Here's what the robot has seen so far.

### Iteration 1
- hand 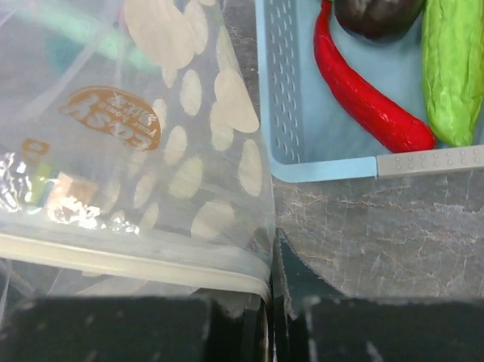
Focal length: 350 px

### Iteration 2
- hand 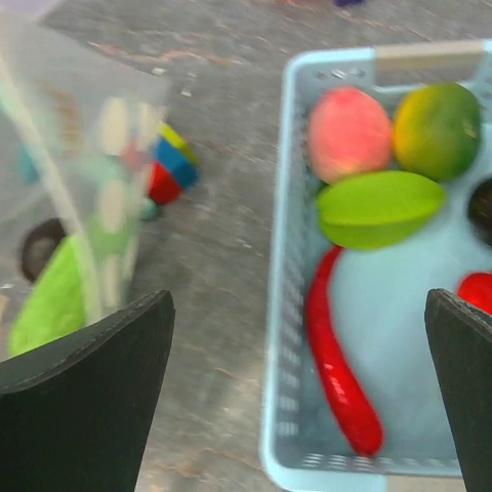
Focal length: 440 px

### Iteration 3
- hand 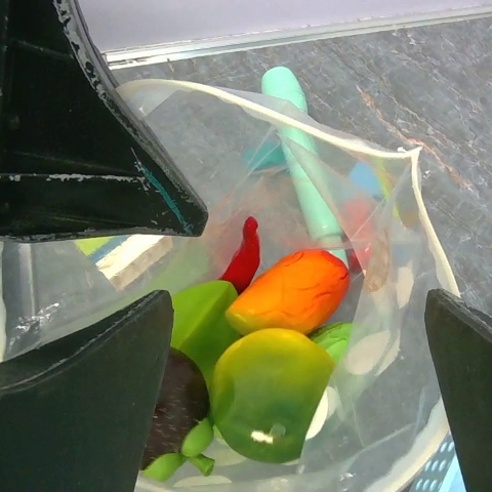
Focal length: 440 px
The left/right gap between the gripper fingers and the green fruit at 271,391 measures 15 millimeters left.
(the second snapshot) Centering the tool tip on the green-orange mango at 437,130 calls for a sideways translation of 95 millimeters right.
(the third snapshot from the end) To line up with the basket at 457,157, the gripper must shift right.
